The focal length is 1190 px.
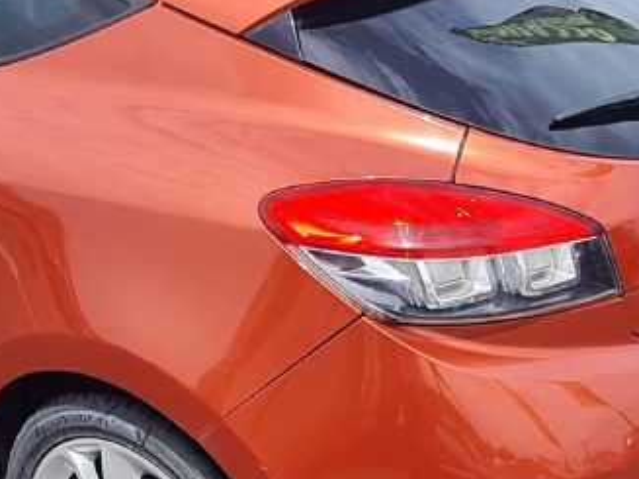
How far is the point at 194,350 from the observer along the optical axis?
192 centimetres

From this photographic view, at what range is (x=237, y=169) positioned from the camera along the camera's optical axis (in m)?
1.94

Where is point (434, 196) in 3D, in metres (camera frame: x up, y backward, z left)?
(0.07, -1.88, -0.17)

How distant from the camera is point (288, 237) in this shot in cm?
187

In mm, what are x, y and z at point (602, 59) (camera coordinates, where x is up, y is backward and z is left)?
(327, -2285, -509)

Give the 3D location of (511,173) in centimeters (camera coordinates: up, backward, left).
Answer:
(10, -193, -29)

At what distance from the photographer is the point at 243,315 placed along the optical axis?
189cm

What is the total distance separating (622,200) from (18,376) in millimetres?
1093

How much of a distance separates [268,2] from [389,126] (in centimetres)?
32

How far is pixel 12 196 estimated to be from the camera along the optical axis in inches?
83.2

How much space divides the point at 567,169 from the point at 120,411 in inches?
33.4

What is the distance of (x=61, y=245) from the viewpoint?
2.06 m

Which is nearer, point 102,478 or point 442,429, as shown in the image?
point 442,429

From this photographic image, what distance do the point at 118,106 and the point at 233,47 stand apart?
23 cm

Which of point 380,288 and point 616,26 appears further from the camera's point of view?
point 616,26

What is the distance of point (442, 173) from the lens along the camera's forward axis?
6.25 feet

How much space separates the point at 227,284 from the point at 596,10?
1060 mm

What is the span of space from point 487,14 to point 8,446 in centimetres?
126

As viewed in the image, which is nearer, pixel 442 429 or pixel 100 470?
pixel 442 429

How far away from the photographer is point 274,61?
2.03 meters

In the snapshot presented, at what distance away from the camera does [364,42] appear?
81.4 inches
